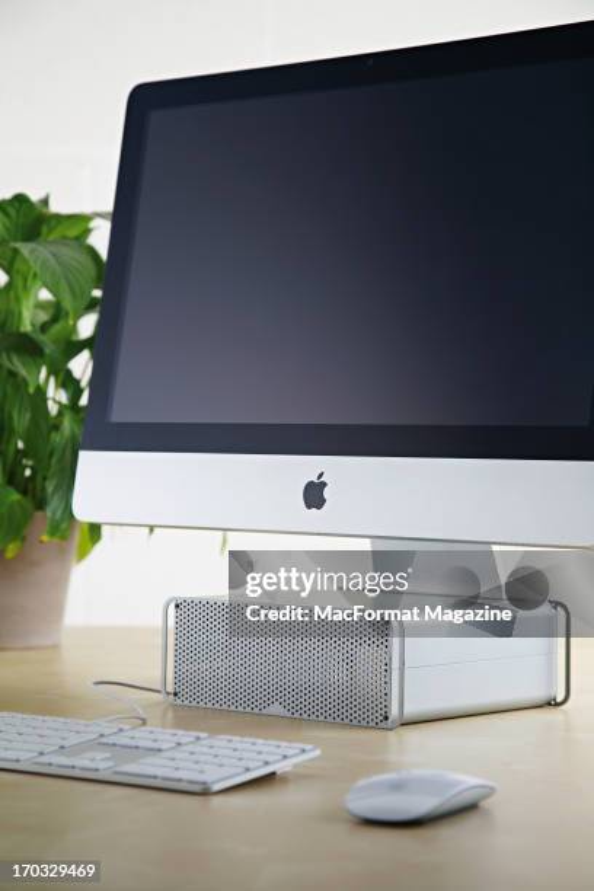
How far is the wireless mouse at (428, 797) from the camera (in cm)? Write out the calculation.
Edge pixels: (344, 800), (493, 794)
Physical size ≈ 10.1 cm
Apparent size = √((493 − 344)² + (800 − 794)²) = 149 px
Focal length ≈ 2370 px
Distance = focal length × physical size ÷ apparent size = 2370 × 10.1 ÷ 149 = 160.7 cm
